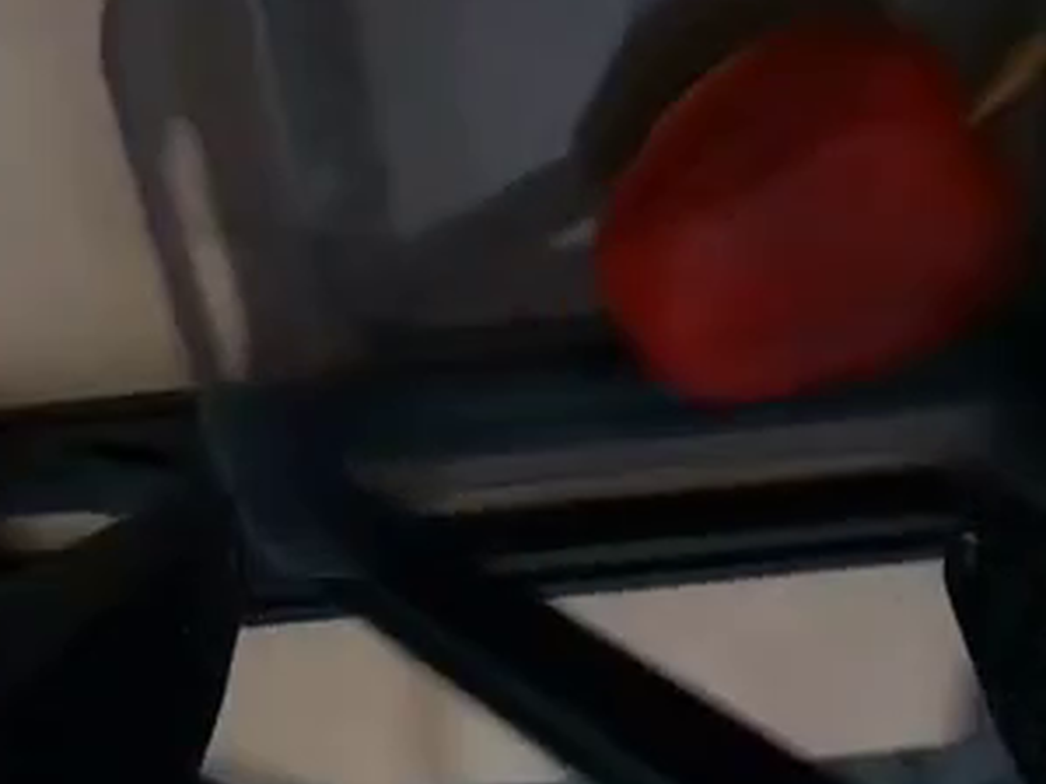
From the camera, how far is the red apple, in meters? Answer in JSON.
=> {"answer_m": 0.216}
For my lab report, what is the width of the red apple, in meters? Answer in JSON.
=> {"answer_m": 0.081}
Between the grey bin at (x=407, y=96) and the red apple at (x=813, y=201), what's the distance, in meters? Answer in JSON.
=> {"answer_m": 0.100}
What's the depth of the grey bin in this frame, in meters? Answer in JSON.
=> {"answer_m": 0.265}
